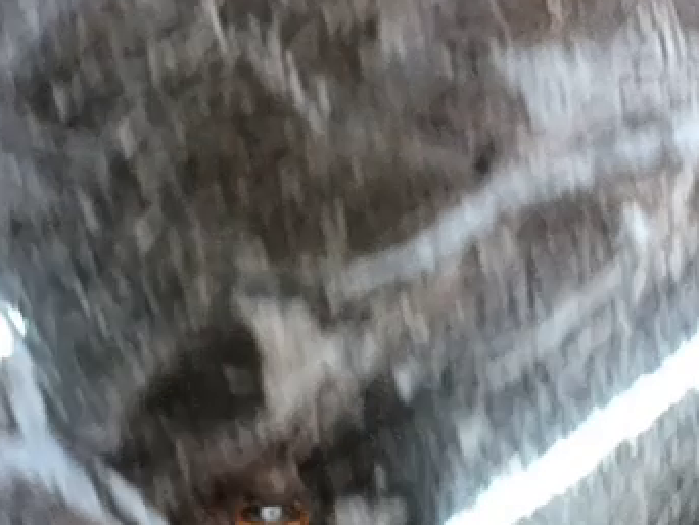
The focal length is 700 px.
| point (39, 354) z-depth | 9.1 cm |
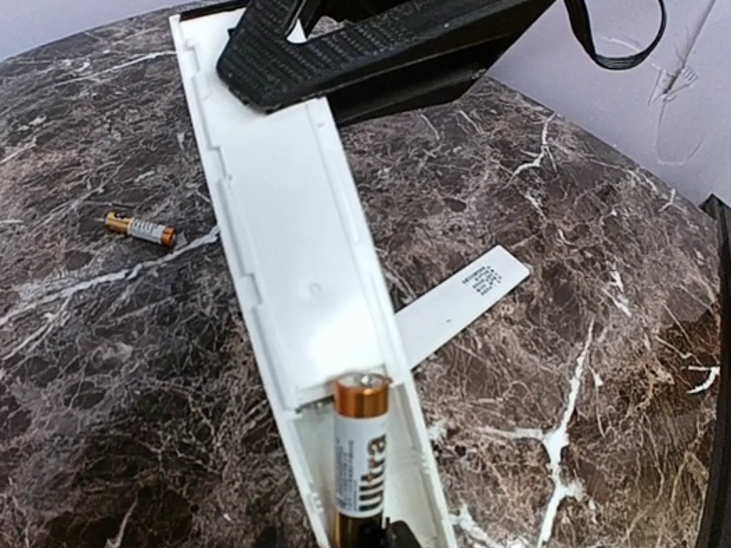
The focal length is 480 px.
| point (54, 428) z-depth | 16.4 cm |
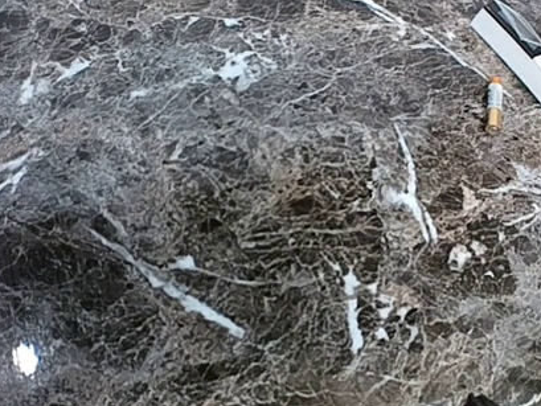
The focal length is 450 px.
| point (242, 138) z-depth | 23.1 cm |
